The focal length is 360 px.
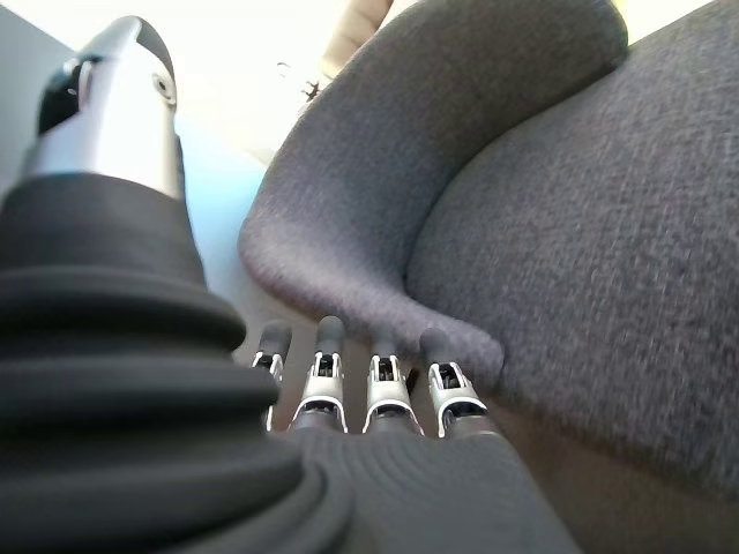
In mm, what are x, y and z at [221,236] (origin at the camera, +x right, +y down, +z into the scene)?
(-333, -62, 987)

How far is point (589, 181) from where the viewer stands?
0.464 m

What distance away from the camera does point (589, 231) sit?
427mm

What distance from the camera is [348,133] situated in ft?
2.679

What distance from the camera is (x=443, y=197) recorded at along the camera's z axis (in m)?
0.810

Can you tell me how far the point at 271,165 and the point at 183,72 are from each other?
1219 mm

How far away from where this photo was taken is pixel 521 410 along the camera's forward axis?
0.409 m

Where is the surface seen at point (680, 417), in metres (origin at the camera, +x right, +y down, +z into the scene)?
(0.270, 0.126, 0.292)

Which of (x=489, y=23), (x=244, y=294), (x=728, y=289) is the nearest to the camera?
(x=728, y=289)

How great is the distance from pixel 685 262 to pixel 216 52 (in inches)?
76.90

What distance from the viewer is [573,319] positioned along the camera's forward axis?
0.393 m

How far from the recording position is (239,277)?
1.001 metres

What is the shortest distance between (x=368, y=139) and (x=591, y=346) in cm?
60.4

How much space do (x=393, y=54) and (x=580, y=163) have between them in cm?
43.0

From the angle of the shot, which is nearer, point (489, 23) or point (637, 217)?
point (637, 217)

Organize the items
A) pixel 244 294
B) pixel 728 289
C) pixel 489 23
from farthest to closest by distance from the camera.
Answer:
pixel 244 294, pixel 489 23, pixel 728 289

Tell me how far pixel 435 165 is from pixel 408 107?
0.140m

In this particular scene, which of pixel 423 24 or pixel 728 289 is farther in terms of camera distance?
pixel 423 24

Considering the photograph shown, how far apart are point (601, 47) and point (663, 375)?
502 mm

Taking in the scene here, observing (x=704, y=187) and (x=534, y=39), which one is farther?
(x=534, y=39)

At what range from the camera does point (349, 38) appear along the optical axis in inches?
79.32

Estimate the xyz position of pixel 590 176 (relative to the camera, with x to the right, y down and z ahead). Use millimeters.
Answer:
(317, -106, 467)

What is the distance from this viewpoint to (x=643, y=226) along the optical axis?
1.235ft
